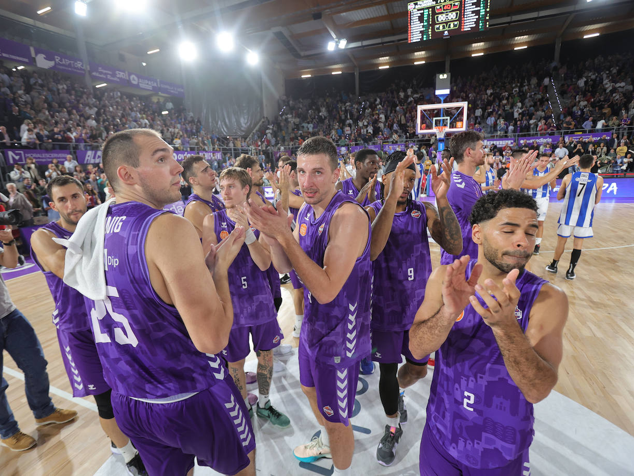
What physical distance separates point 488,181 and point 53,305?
919 centimetres

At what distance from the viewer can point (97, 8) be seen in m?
14.5

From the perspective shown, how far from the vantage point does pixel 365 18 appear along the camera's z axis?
55.5ft

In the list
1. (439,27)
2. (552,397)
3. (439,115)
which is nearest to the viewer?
(552,397)

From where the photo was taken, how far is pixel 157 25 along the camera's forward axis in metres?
16.2

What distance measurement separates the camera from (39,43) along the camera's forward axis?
54.6 ft

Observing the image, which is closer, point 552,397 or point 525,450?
point 525,450

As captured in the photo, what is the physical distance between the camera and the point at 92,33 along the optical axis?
1742cm

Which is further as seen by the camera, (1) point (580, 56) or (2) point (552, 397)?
(1) point (580, 56)

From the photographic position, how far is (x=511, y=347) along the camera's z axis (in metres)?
1.28

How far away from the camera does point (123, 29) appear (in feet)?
56.1

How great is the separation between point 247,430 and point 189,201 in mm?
2395

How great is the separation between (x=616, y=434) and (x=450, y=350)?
2.33 metres

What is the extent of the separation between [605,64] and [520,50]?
4.67 metres

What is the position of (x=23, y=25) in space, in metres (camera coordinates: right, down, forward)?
(-14.24, -10.27, 15.81)

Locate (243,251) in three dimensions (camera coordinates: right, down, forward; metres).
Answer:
(-0.64, 0.12, 2.86)

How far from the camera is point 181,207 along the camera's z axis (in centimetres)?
692

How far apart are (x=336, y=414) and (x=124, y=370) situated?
1324mm

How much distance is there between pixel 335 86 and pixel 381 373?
26620mm

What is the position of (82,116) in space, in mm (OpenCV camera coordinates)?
(-11114, -5745, 15533)

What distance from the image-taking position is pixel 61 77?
1709 centimetres

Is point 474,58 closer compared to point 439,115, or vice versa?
point 439,115

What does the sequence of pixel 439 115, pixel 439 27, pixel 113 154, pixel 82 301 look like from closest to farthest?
pixel 113 154 < pixel 82 301 < pixel 439 27 < pixel 439 115
